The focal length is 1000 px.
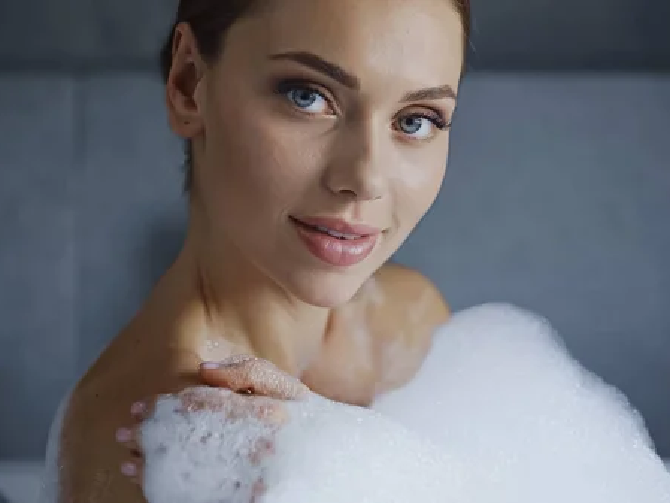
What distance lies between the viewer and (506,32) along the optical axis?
1319 mm

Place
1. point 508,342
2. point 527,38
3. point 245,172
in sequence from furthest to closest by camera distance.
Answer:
point 527,38 → point 508,342 → point 245,172

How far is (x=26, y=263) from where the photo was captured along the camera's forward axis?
1.34m

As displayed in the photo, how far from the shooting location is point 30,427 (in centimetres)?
137

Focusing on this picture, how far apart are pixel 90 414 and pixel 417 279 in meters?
0.44

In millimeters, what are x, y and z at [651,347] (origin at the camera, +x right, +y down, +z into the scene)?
(440, 133, 1377)

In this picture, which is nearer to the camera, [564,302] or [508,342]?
[508,342]

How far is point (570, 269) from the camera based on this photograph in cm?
137

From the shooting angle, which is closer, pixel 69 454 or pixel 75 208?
pixel 69 454

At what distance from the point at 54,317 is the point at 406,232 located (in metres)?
0.76

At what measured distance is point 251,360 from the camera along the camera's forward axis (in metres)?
0.63

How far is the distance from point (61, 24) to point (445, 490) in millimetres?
844

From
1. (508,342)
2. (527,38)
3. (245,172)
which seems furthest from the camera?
(527,38)

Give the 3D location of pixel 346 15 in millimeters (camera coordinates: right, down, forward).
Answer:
(8, -150, 636)

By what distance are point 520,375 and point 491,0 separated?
543 millimetres

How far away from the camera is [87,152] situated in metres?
1.32

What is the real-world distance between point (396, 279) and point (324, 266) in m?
0.34

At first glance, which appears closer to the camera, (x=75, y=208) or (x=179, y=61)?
(x=179, y=61)

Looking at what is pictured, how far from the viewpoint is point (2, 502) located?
117cm

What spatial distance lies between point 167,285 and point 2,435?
734mm

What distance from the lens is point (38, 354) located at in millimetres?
1357

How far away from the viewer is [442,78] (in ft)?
2.19

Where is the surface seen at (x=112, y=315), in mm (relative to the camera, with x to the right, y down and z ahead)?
(-299, 86, 1350)
